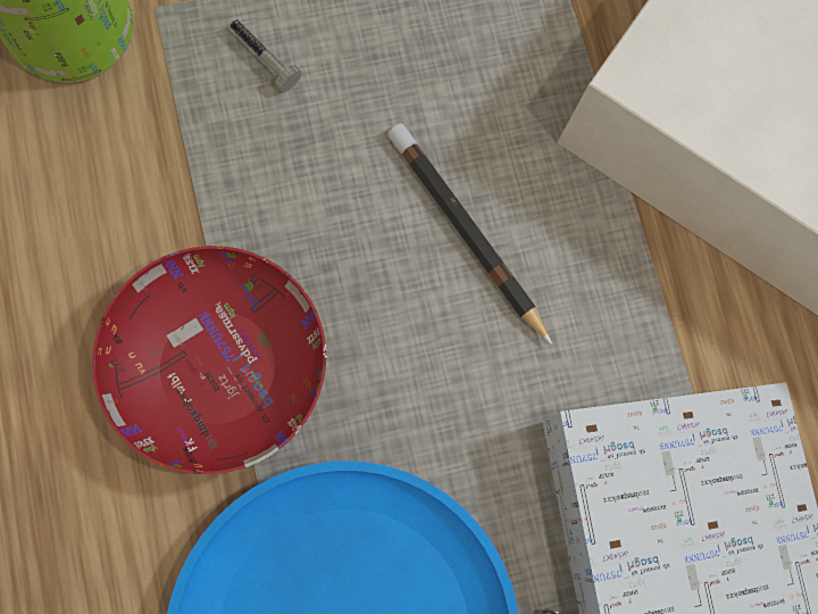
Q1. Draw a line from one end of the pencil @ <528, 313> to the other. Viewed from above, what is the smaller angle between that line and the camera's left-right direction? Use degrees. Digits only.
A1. 55

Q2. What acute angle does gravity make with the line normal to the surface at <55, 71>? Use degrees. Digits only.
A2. 90

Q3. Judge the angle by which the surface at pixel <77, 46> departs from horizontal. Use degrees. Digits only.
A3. 90

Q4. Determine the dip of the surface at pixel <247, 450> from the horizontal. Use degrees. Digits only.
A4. 46

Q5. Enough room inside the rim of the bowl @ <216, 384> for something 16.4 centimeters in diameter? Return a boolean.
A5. false

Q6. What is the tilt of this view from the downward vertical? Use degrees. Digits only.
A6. 13

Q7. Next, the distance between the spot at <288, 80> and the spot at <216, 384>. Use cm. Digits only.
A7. 16.0

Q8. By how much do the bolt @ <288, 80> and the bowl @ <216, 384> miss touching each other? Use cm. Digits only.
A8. 9.5

